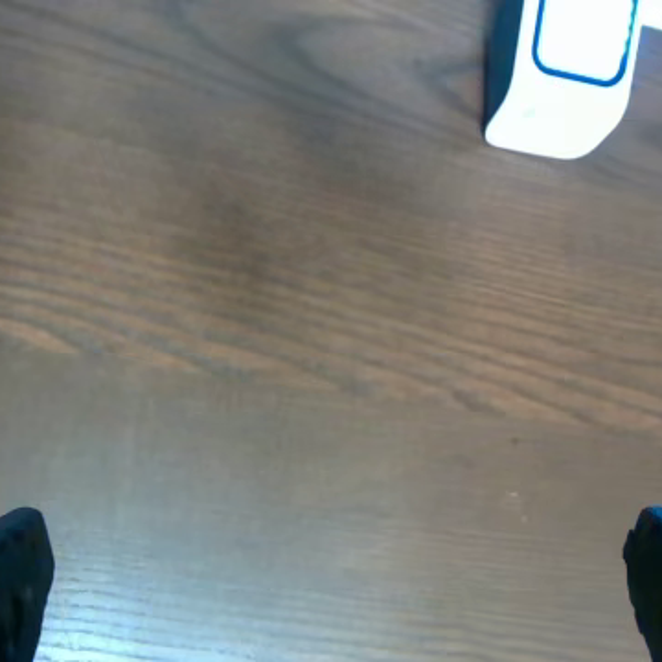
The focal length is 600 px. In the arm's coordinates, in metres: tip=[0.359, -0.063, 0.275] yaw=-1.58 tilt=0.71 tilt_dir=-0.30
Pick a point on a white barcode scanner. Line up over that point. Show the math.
White barcode scanner: pixel (563, 43)
Going straight down, the gripper lands at: (217, 485)
Gap right in the picture ≈ 0.208 m
Gap up in the picture ≈ 0.292 m
Picture right, in the arm's axes = (cos(yaw), sin(yaw)) = (cos(-1.58), sin(-1.58)) = (-0.009, -1.000)
Picture up, in the arm's axes = (-sin(yaw), cos(yaw)) = (1.000, -0.009)
Move = gap right * picture right + gap up * picture up = 0.208 * (-0.009, -1.000) + 0.292 * (1.000, -0.009) = (0.290, -0.211) m
Goal = tip + move = (0.359, -0.063) + (0.290, -0.211) = (0.649, -0.274) m
Length of the move = sqrt(0.290^2 + (-0.211)^2) = 0.359 m
Lined up before moving (within 0.02 m)? 0.359 >= 0.02, so no
